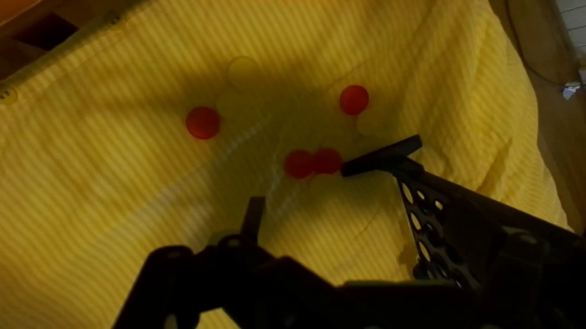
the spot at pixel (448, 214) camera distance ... 15.9 cm
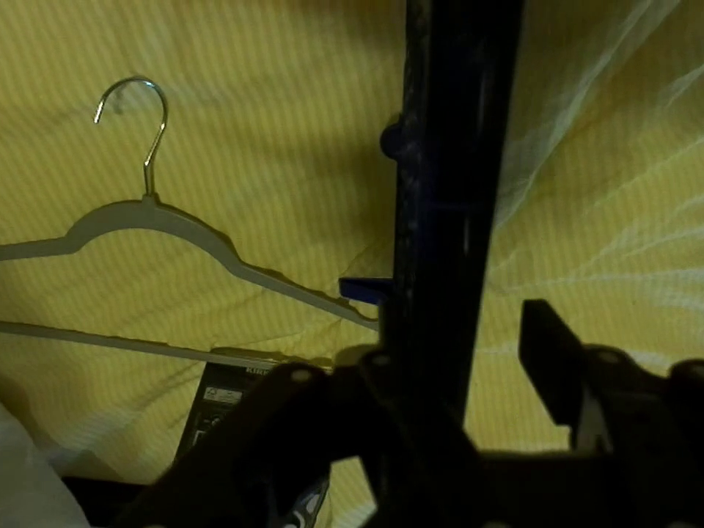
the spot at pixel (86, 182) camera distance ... 37.6 cm
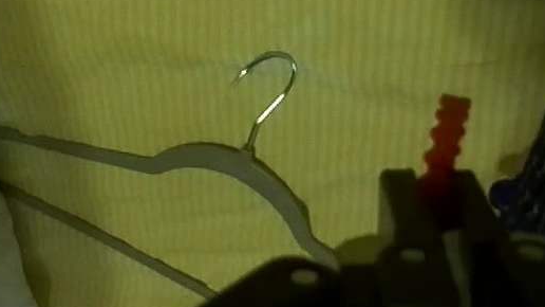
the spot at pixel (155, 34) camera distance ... 50.6 cm
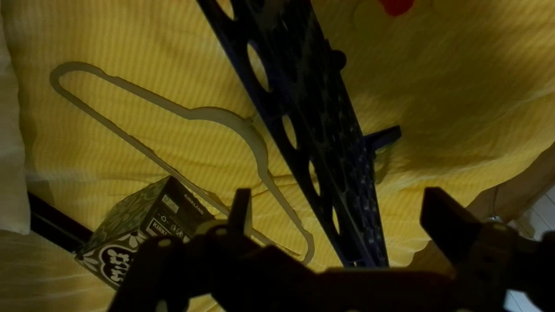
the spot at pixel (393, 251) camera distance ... 50.9 cm
